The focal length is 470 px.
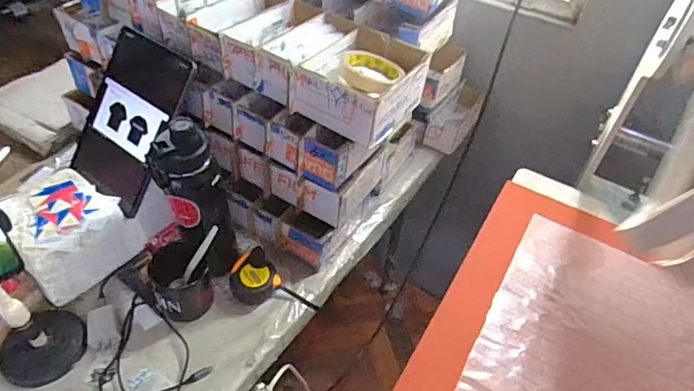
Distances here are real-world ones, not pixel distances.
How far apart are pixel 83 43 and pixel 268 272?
0.546 metres

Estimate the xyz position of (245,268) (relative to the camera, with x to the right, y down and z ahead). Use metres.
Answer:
(-0.155, 0.111, 0.722)

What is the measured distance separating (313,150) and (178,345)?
0.340 metres

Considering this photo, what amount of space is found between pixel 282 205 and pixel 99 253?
0.288 m

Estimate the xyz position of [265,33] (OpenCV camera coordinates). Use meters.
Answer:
(-0.124, -0.248, 0.722)

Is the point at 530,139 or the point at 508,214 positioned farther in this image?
the point at 530,139

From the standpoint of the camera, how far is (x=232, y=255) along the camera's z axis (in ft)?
2.577

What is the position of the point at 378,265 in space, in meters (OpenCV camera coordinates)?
(0.111, 0.248, 1.686)

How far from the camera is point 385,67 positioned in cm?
70.4

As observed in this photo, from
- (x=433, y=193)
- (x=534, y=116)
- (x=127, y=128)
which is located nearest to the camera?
(x=127, y=128)

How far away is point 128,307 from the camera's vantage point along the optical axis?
2.347 ft

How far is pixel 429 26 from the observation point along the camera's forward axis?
74.6 centimetres

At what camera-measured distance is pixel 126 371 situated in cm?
65.3

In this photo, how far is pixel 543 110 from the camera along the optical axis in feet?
3.408

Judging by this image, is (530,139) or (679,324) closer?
(679,324)

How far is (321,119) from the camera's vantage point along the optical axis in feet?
2.162

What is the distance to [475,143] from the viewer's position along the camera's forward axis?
114.7 cm

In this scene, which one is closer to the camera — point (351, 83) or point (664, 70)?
point (664, 70)

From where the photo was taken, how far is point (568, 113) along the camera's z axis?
1007mm

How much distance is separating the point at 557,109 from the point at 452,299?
0.612 meters

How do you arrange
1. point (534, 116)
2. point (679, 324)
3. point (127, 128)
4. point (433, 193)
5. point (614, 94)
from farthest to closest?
point (433, 193), point (534, 116), point (614, 94), point (127, 128), point (679, 324)

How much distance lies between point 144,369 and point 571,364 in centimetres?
55.8

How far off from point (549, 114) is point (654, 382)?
0.629 metres
